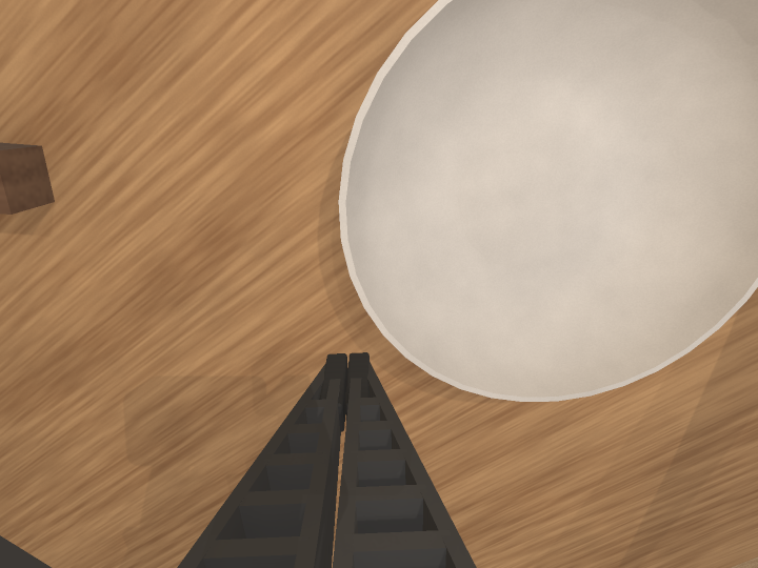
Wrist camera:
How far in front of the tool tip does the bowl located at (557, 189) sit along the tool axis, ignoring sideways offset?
About 95 millimetres.
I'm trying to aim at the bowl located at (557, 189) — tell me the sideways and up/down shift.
Right 101 millimetres; up 39 millimetres.
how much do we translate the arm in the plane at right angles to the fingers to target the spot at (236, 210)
Left 63 millimetres; up 28 millimetres.
